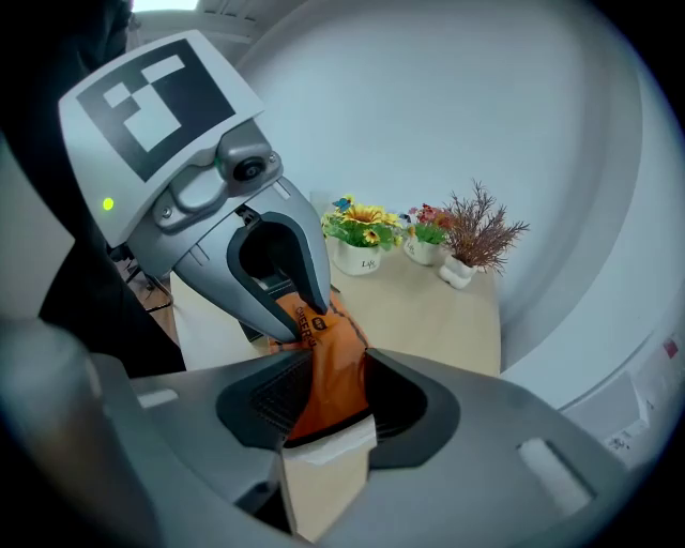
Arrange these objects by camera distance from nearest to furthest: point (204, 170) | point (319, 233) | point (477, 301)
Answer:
point (204, 170)
point (319, 233)
point (477, 301)

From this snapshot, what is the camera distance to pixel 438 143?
58.9cm

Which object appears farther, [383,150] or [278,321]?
[383,150]

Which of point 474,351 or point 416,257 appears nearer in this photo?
point 474,351

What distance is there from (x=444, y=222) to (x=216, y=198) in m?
0.54

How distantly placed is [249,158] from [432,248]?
0.54 m

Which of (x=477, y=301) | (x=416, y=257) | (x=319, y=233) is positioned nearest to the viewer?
(x=319, y=233)

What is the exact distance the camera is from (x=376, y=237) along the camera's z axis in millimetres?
321

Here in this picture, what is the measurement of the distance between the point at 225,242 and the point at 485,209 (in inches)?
19.83

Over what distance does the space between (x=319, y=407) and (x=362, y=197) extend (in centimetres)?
105.1

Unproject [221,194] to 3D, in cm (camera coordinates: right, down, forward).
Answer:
(-6.9, -4.4, 7.4)

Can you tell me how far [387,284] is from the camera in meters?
0.41

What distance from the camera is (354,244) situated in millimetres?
387

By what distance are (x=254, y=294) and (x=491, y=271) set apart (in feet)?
2.80

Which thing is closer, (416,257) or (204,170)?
(204,170)

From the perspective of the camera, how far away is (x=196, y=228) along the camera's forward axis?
0.07 metres

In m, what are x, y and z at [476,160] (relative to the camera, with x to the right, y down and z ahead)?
(0.609, -0.503, 0.516)

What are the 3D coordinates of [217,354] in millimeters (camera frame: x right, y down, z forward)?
(-199, 134, 203)

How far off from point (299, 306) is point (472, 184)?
0.89 m

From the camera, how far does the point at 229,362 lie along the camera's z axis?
199 millimetres

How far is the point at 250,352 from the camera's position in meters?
0.22

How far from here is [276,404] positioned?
0.199 ft

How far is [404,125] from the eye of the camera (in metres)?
0.64
